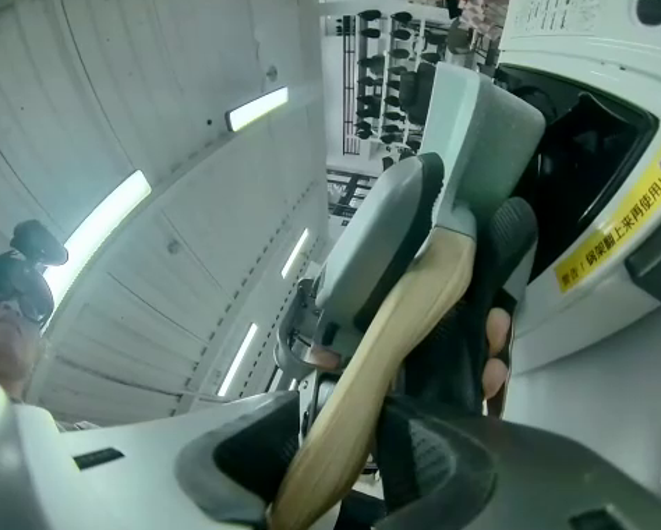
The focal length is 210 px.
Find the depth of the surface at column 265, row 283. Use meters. 3.791 m
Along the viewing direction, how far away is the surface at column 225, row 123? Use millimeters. 2044 mm
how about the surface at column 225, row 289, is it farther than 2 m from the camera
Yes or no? Yes
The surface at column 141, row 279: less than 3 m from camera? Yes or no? Yes
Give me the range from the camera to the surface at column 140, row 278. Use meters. 1.539 m
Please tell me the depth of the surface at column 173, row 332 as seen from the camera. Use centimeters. 199.3 cm
